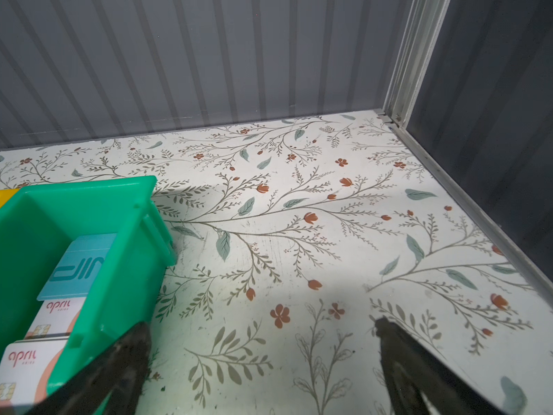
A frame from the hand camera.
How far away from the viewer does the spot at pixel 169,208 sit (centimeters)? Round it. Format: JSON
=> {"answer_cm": 28}
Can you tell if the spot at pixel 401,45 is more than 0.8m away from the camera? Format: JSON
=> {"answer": false}
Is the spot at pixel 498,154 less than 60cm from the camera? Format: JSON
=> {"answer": true}
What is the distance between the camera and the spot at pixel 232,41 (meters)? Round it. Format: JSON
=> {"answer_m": 0.36}
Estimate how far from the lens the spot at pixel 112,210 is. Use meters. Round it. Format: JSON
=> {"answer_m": 0.21}
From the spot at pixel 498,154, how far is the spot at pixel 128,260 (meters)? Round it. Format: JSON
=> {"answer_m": 0.38}
